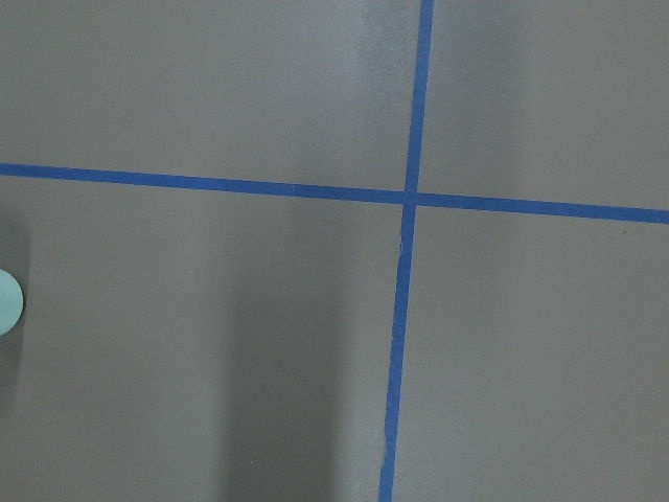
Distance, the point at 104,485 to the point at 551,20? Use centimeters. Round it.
51 cm

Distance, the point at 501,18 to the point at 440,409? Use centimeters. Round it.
31 cm

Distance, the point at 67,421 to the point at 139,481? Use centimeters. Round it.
8 cm

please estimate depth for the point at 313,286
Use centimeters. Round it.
38 cm

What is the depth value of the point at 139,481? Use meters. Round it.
0.38 m

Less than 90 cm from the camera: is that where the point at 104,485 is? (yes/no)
Yes

